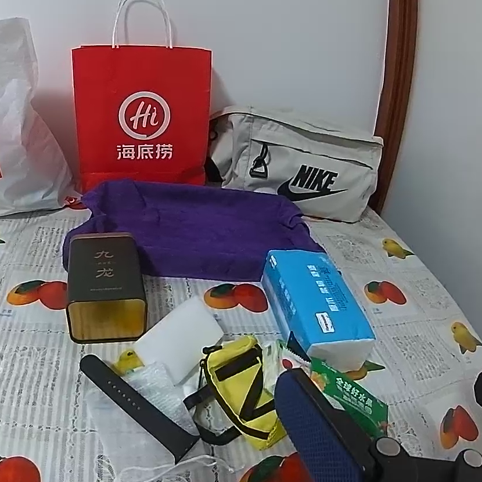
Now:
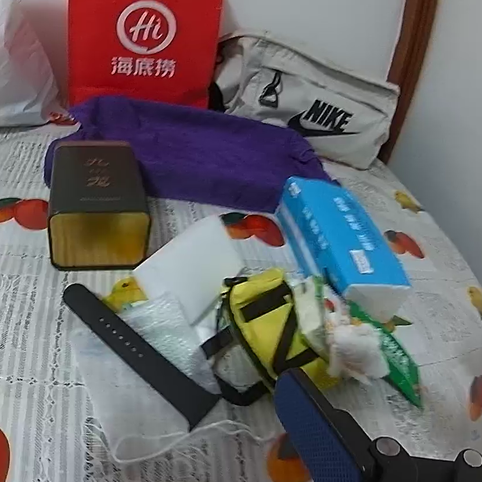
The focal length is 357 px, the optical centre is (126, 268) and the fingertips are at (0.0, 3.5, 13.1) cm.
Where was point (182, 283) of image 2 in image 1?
[169, 354]
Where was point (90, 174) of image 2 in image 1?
[98, 266]
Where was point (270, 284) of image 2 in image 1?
[241, 350]
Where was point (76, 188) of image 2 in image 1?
[87, 279]
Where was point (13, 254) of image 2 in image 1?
[40, 330]
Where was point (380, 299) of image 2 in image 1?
[343, 352]
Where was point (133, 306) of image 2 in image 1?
[134, 371]
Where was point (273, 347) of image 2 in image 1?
[242, 400]
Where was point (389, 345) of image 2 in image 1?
[351, 391]
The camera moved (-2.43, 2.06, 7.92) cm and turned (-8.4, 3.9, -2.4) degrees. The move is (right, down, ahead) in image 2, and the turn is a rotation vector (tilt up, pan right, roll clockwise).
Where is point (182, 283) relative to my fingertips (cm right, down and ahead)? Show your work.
Match in image 1: (169, 354)
Lens distortion: small
With the camera's turn undone = (169, 354) rotated by (8.4, -3.9, 2.4) degrees = (141, 301)
Parallax in x = 141 - 182 = -41 px
Pixels from centre = 141 - 126 = 15 px
Depth = (focal length * move right - pixels from centre * move ahead) / parallax = (357 * (-2.43) - 15 * 7.92) / (-41) = (-867.51 - 118.8) / (-41) = -986.31 / (-41) = 24.1 cm
Right of the camera = (x - centre x) * depth / focal length = (182 - 126) * 24.1 / 357 = 3.8 cm
Down from the camera = (y - centre y) * depth / focal length = (283 - 268) * 24.1 / 357 = 1.0 cm
Offset = (right, down, depth) - fingertips = (3.8, 1.0, 24.1) - (0.0, 3.5, 13.1) = (3.8, -2.5, 11.0) cm
Between the fingers? no
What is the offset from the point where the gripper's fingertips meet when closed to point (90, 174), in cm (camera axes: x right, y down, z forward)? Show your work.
Match in image 1: (98, 266)
Lens distortion: too large to triangulate
Depth ≈ 29.6 cm
Right of the camera ≈ -3.1 cm
Down from the camera ≈ -8.0 cm
Offset = (right, down, depth) - fingertips = (-3.1, -8.0, 29.6) - (0.0, 3.5, 13.1) = (-3.1, -11.5, 16.5) cm
Between the fingers? no
